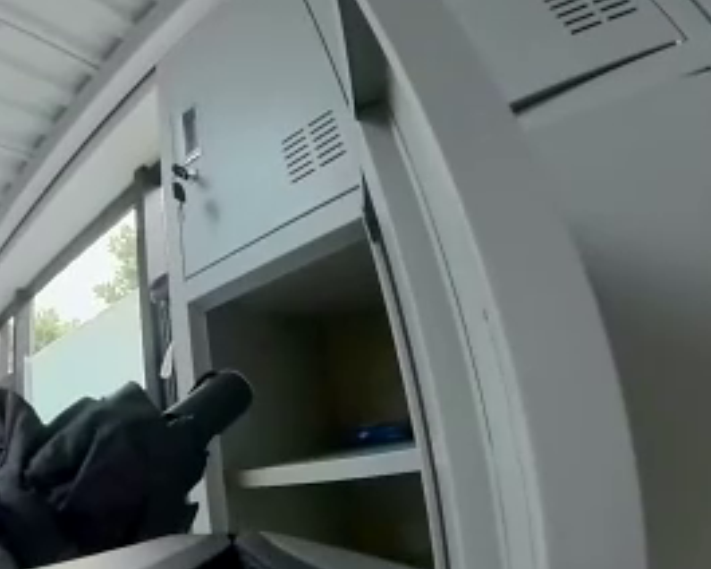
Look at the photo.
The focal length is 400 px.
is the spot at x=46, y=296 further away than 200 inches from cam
No
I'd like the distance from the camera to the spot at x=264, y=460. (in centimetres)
48.0 centimetres
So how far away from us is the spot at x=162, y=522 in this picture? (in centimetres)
14.8 centimetres
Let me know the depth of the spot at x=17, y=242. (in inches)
73.1 inches
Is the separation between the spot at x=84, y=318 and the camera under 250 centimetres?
Yes
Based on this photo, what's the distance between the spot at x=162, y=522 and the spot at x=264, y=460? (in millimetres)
353 millimetres
